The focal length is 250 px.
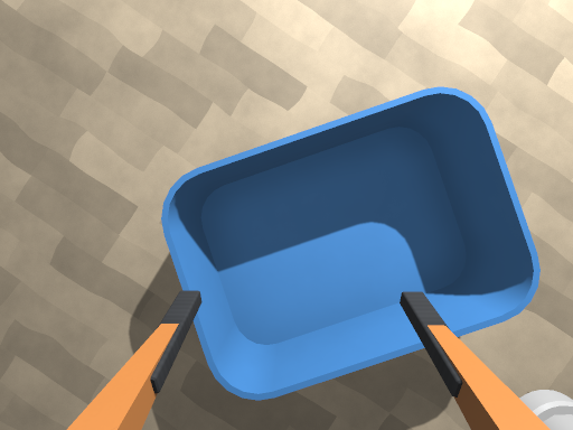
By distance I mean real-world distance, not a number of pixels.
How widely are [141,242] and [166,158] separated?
0.099 meters

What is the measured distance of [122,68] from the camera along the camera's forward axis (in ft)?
0.947

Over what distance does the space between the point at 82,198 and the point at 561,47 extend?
56.3 cm

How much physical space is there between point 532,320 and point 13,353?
586 millimetres

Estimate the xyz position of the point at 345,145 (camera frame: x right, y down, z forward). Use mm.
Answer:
(65, -78, 282)

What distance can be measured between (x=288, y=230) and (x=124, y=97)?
239mm

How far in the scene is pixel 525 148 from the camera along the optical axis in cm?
28.2

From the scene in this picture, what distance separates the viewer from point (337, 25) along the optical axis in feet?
0.935

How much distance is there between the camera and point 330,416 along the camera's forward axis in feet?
0.934

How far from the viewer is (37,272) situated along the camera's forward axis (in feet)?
0.951

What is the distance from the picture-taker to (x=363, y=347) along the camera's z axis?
222 mm

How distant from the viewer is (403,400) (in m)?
0.283

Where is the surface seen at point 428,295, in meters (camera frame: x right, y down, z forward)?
(0.154, 0.087, 0.276)

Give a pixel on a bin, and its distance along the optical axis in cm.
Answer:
(349, 242), 28.1 cm

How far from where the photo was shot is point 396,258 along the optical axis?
0.281 metres
